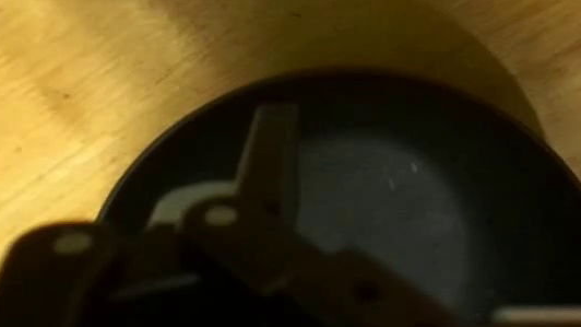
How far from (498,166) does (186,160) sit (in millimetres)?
111

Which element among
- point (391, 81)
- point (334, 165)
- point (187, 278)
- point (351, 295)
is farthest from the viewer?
point (334, 165)

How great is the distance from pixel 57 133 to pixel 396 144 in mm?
126

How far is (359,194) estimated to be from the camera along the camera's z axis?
12.08 inches

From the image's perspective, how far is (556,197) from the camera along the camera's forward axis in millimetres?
273

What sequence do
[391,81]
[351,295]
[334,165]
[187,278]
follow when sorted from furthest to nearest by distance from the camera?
[334,165]
[391,81]
[187,278]
[351,295]

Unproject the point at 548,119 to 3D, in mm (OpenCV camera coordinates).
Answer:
(96, -16, 289)

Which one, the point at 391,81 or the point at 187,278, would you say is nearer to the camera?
the point at 187,278

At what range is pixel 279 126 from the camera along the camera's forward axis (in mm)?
147

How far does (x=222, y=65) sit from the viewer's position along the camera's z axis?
0.295 metres

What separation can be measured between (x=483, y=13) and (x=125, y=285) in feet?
0.663

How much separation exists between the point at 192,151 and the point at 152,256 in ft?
0.488

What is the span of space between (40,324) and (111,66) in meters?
0.212

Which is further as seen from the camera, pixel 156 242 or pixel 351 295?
pixel 156 242

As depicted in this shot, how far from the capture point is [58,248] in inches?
4.30

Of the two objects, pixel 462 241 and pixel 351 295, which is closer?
pixel 351 295

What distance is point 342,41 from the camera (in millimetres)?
287

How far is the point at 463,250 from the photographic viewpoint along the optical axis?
1.017ft

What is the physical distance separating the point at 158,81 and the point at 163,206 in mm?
52

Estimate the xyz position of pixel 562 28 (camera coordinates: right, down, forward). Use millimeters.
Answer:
(98, -48, 278)

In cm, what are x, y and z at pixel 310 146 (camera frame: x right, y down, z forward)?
(0.8, -0.7, 30.2)

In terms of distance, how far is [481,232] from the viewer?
1.004 feet

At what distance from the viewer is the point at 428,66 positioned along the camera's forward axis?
0.287 meters
